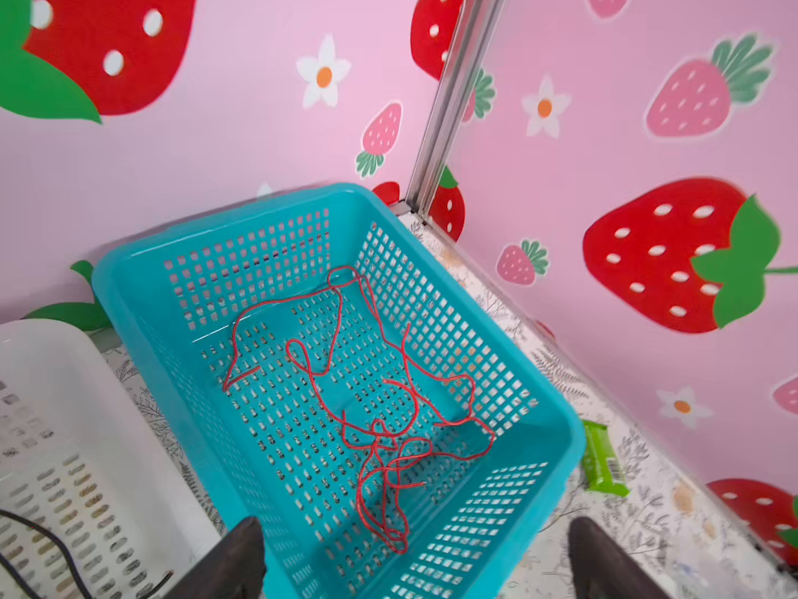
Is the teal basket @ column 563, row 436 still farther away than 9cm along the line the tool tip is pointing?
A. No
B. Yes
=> B
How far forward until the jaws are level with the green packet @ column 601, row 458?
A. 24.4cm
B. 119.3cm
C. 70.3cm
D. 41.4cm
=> A
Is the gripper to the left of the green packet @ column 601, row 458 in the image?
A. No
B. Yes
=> B
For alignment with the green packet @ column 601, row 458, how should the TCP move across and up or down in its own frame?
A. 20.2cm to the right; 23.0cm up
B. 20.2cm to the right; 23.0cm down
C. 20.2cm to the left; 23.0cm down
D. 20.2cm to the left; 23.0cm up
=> B
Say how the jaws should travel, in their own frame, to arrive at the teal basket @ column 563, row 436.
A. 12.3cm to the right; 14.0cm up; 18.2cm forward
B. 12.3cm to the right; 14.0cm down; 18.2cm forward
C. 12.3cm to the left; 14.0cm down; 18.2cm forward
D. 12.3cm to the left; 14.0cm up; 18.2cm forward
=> B
